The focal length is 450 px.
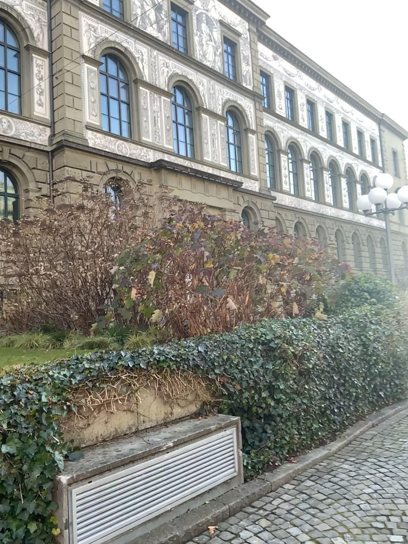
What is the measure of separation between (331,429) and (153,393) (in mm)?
2298

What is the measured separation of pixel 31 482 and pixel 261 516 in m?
1.70

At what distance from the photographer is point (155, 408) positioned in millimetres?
3727

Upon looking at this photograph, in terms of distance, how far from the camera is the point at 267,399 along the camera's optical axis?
439cm

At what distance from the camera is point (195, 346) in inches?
164

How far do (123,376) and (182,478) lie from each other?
0.88 metres

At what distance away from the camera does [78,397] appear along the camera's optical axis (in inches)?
125

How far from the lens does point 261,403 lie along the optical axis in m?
4.39

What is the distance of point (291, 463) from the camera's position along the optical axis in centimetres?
425

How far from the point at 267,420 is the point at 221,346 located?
0.90 m

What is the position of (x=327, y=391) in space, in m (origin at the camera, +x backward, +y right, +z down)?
(-4.96, 1.36, 1.37)

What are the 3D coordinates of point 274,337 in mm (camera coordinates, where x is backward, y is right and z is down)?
(-4836, 758, 766)

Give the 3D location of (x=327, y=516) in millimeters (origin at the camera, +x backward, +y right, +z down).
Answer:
(-3293, 902, 1819)

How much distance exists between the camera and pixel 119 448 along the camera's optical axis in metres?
3.05

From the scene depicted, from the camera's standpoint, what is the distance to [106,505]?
2.85 m

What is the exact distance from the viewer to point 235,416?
13.8ft
